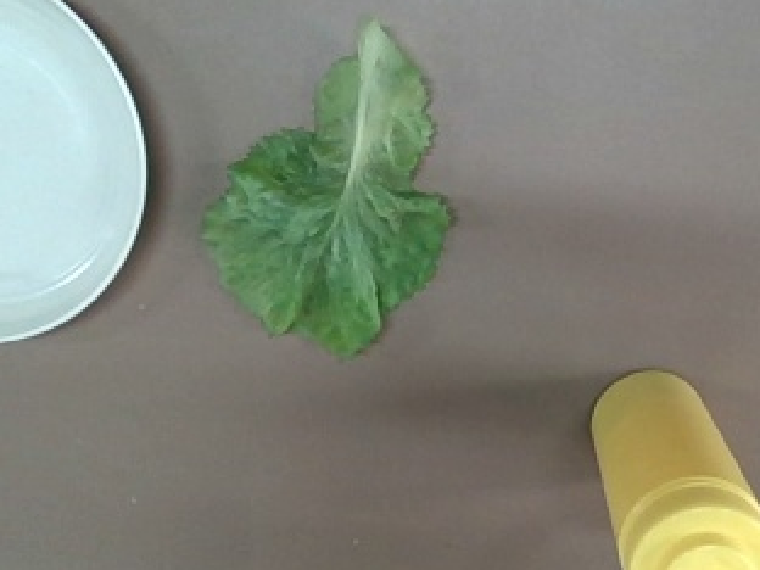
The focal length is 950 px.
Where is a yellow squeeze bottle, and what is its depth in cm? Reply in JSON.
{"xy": [695, 544], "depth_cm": 36.7}
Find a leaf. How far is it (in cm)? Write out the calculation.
Location: (322, 235)
Opposite edges: (249, 308), (430, 117)
Size in pixels = √((430 − 249)² + (308 − 117)²) = 263 px
True size ≈ 14.4 cm
Distance = focal length × true size ÷ size in pixels = 950 × 14.4 ÷ 263 = 52.0 cm
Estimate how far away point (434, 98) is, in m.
0.489
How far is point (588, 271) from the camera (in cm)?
51.2
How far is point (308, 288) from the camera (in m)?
0.513
